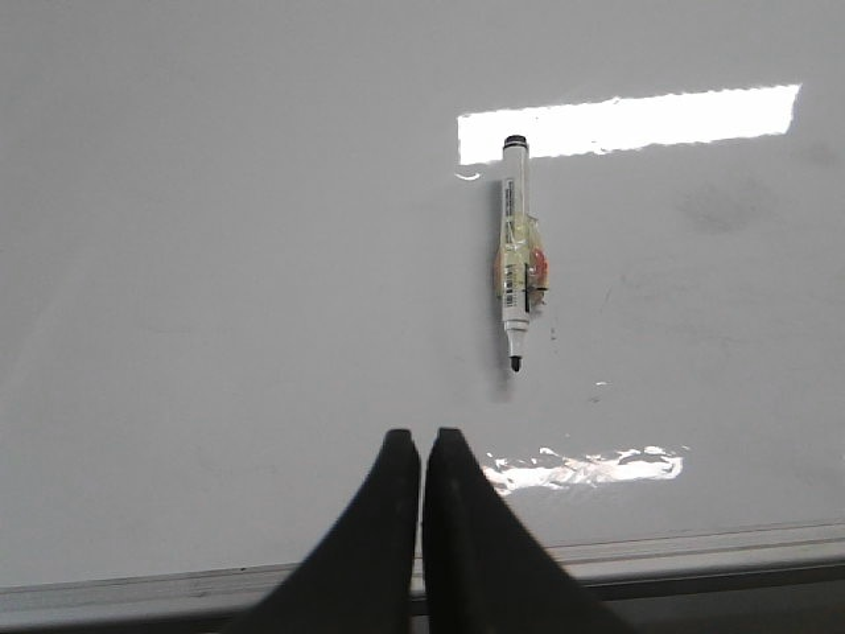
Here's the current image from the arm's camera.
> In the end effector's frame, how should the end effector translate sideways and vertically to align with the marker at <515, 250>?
2.1 inches right; 1.2 inches down.
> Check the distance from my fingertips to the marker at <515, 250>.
9.8 inches.
